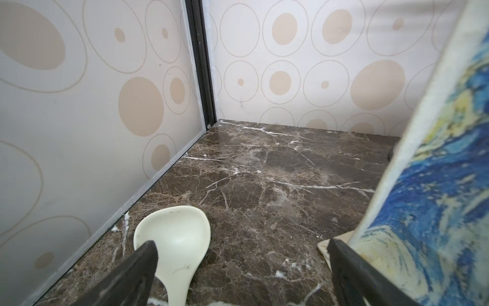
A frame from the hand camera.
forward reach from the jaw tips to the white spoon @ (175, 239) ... 0.069 metres
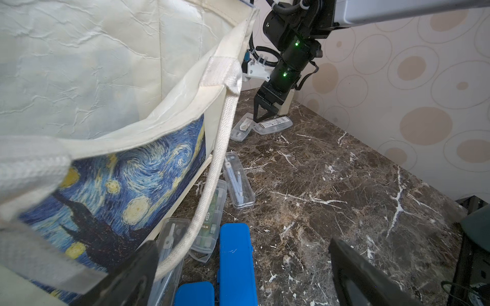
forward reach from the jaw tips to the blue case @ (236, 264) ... 0.091 metres
